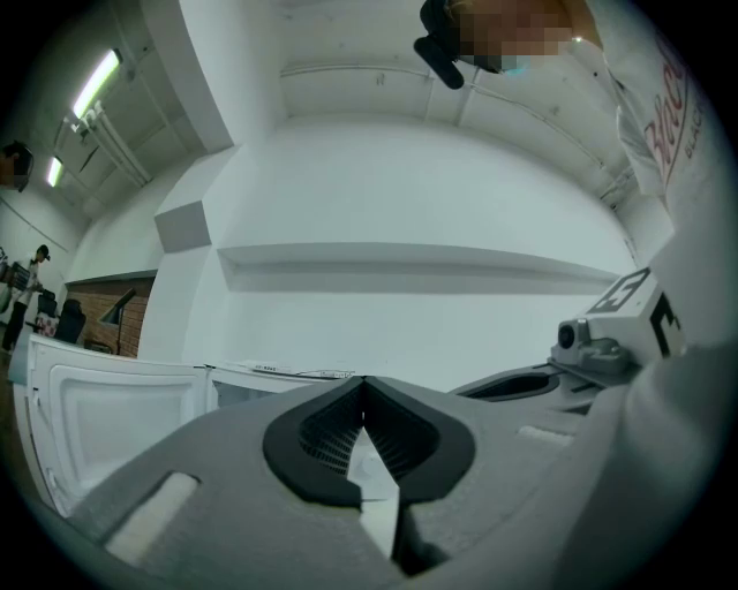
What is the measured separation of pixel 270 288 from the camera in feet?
2.480

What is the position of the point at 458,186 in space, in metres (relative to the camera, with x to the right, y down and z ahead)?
(0.516, -0.615, 0.838)

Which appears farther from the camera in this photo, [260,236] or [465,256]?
[465,256]

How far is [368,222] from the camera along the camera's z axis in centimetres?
69.7

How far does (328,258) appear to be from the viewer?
77.6 centimetres

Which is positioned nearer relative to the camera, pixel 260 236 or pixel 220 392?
pixel 220 392

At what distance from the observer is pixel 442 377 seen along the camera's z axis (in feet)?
2.117

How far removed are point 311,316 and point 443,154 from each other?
1336 millimetres

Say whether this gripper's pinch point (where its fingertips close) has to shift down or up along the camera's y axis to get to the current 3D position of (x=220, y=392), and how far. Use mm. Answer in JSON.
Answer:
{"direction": "down", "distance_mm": 199}

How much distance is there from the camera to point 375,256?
76.4 cm

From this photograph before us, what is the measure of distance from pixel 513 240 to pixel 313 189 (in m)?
1.050

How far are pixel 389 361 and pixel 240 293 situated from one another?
76.5cm

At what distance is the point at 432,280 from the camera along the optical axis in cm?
79.2

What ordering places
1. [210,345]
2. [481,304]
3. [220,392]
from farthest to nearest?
[481,304], [210,345], [220,392]

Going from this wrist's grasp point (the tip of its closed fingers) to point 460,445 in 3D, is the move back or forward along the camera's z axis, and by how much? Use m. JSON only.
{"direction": "back", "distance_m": 0.070}

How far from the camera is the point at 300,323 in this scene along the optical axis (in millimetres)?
708

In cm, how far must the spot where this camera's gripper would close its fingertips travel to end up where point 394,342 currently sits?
61.0

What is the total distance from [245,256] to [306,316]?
423 millimetres

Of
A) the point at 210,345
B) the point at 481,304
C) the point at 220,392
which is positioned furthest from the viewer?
the point at 481,304

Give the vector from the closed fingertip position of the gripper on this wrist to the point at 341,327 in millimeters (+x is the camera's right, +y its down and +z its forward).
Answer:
(-116, 89, 597)

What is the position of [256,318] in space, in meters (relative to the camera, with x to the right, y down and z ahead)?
(-0.504, 0.114, 0.706)

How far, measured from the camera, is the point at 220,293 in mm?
675

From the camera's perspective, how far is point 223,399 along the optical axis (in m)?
0.339

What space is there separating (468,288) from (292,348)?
85.3cm

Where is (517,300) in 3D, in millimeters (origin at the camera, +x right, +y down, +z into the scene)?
(803, 36, 770)

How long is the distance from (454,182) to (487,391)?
1.110 meters

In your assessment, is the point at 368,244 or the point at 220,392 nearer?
the point at 220,392
